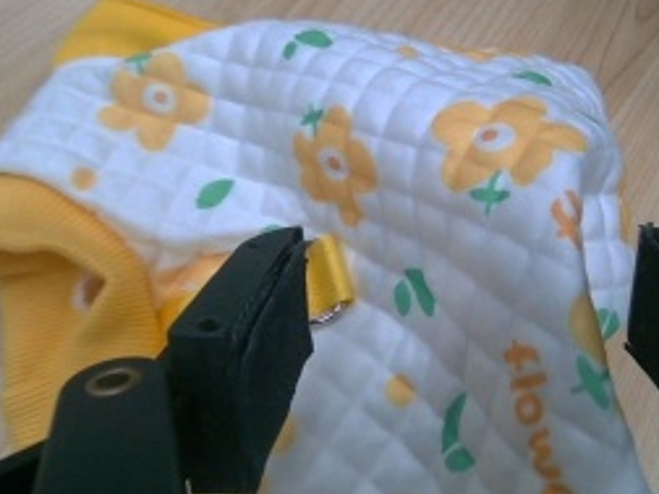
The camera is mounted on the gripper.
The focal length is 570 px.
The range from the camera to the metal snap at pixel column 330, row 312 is 0.134 metres.
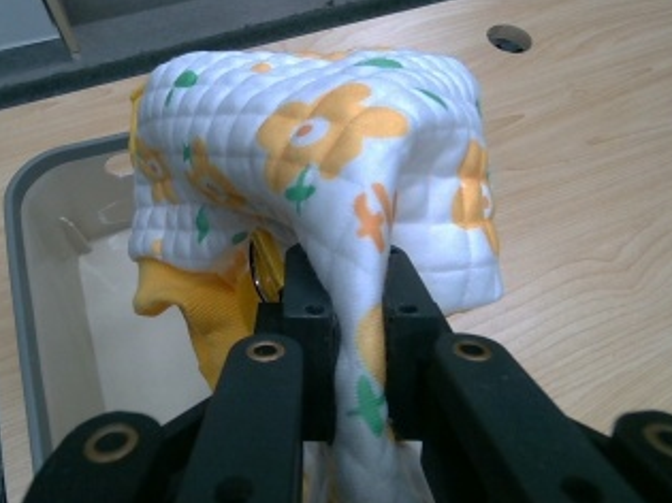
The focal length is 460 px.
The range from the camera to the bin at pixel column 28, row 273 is 0.240 metres.
